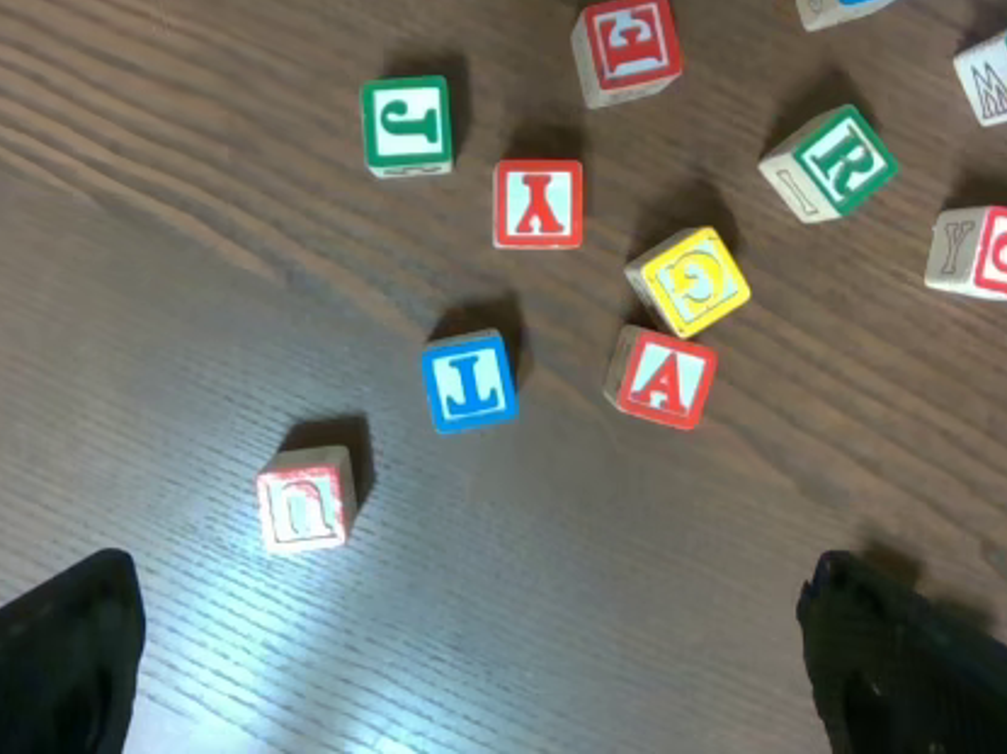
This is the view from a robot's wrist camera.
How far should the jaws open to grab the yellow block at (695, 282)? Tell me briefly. In reality, the yellow block at (695, 282) is 3.1 centimetres wide.
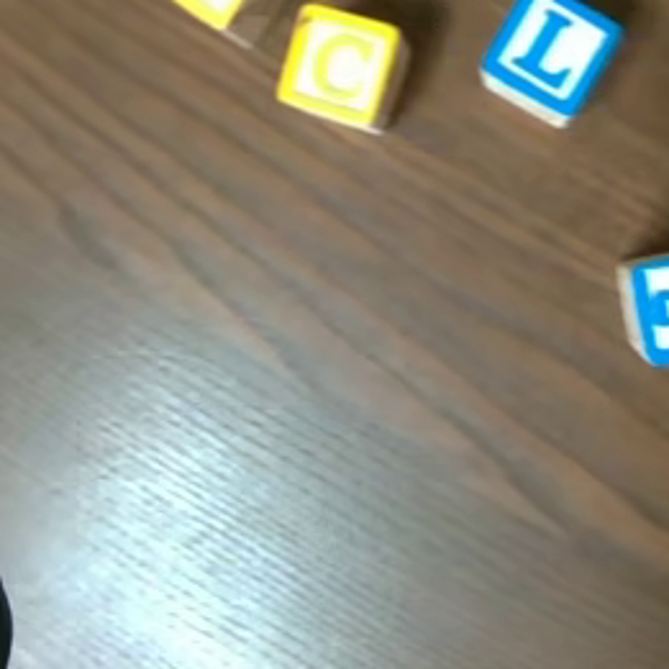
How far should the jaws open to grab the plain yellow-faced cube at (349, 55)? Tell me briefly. In reality, the plain yellow-faced cube at (349, 55) is 3.4 centimetres wide.
